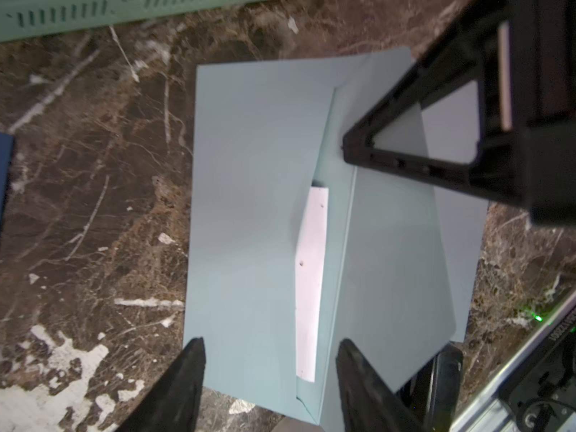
What would the camera-frame (x forward, y right, z up) coordinates of the envelope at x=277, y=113 be, in m, if you shifted the origin to the gripper's fingertips? (0.059, 0.004, 0.112)
